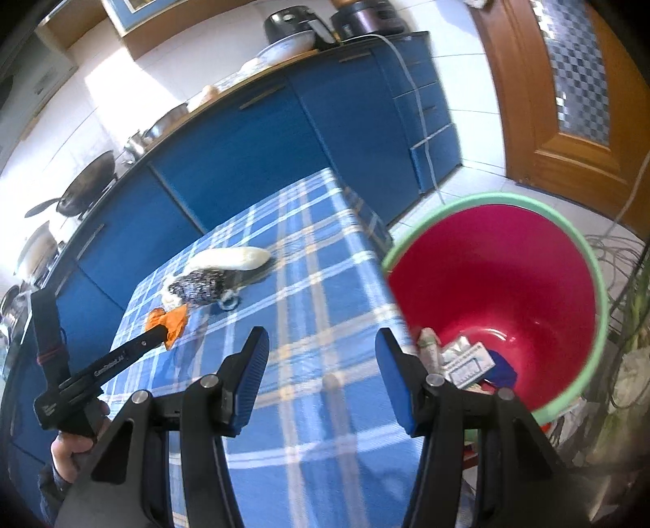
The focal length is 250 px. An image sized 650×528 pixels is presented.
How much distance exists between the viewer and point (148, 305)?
0.406m

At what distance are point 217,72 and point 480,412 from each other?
134.3 cm

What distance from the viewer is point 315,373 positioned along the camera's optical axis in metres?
0.170

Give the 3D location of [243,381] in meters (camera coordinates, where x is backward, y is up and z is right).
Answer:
(-0.080, -0.041, -0.028)

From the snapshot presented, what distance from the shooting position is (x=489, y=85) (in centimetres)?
67.6

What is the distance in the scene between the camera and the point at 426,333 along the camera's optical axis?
0.336 m

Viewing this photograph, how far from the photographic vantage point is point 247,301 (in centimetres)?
26.4

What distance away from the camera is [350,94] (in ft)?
2.313

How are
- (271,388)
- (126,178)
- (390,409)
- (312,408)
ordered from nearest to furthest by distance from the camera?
(390,409), (312,408), (271,388), (126,178)

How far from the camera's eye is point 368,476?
10.4 cm

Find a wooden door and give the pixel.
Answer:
(569, 94)

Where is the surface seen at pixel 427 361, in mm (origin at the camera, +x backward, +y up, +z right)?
(-304, -128, 144)

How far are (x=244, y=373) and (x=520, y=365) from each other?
16.36 inches

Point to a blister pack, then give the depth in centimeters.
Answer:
(467,364), 30.1 centimeters

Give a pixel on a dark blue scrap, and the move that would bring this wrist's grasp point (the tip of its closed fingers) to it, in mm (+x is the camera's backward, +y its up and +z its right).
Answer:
[502,370], offset (-149, -115, 268)

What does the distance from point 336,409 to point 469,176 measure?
1.342 m

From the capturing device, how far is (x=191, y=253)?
45.6 centimetres

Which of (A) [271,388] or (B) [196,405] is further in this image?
(A) [271,388]

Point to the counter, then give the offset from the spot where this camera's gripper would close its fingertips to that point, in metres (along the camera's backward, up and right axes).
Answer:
(271, 70), offset (-0.412, 0.607, -0.148)

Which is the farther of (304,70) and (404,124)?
(404,124)

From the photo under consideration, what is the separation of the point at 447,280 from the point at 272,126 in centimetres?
62.9
